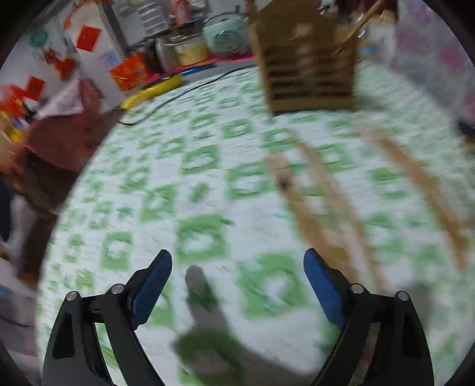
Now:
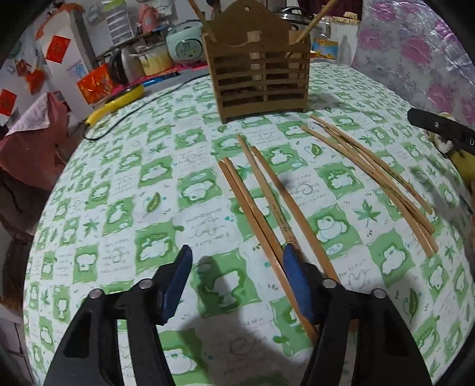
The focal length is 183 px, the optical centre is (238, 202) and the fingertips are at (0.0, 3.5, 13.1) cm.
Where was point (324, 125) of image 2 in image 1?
[372, 127]
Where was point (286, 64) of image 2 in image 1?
[332, 62]
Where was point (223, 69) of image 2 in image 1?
[273, 61]
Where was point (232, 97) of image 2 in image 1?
[281, 90]
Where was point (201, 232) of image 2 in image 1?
[251, 227]
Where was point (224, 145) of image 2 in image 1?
[274, 139]
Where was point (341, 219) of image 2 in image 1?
[389, 226]
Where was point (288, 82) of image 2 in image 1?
[335, 81]
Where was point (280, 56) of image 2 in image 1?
[326, 53]
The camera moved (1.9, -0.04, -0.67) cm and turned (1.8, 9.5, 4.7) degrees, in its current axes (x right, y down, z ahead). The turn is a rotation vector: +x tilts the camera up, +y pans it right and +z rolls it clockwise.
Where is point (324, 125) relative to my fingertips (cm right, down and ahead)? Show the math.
In image 1: (372, 127)
Lens distortion: too large to triangulate
Depth: about 21.5 cm
Right of the camera: about 11.8 cm
Down from the camera: about -10.6 cm
Offset = (right, down, depth) - fingertips = (11.8, -10.6, 21.5) - (0.0, 3.5, 13.1) = (11.8, -14.1, 8.4) cm
If I closed now, would that point be between the fingertips? no
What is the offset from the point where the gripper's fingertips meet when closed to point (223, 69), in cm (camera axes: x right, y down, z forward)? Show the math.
In image 1: (273, 61)
Lens distortion: too large to triangulate
Depth: about 18.9 cm
Right of the camera: about -1.9 cm
Down from the camera: about -17.1 cm
Offset = (right, down, depth) - fingertips = (-1.9, -17.1, 18.9) - (0.0, 3.5, 13.1) = (-1.9, -20.6, 5.8) cm
If I closed now, would that point be between the fingertips? no
